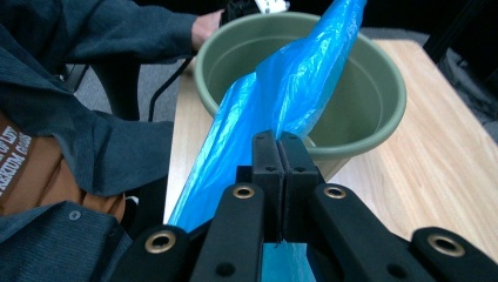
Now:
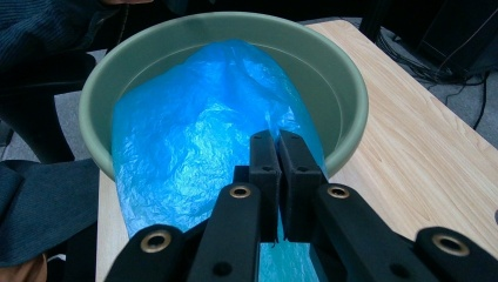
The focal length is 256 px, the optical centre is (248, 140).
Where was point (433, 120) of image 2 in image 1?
[483, 160]
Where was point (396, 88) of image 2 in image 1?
[452, 121]
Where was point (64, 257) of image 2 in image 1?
[136, 200]
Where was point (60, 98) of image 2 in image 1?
hidden
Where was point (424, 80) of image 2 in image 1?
[482, 113]
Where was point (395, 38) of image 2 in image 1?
[460, 63]
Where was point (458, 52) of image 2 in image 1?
out of view
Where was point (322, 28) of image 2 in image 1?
[390, 47]
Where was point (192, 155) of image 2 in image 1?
hidden
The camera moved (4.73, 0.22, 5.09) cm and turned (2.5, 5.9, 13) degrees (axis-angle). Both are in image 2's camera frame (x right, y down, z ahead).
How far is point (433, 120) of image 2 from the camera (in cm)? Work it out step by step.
Match in image 1: (483, 160)
Lens distortion: small
With the camera's turn undone = (483, 160) rotated by (-2.5, -5.9, -13) degrees = (438, 123)
Shift in x = 438 − 433 = 5 px, too small to triangulate
Estimated depth ≈ 44.4 cm
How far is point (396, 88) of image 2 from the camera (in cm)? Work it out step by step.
Match in image 1: (452, 121)
Lens distortion: small
With the camera's turn undone = (452, 121) rotated by (-2.5, -5.9, -13) degrees = (404, 94)
Shift in x = 404 − 396 = 8 px, too small to triangulate
Estimated depth ≈ 49.7 cm
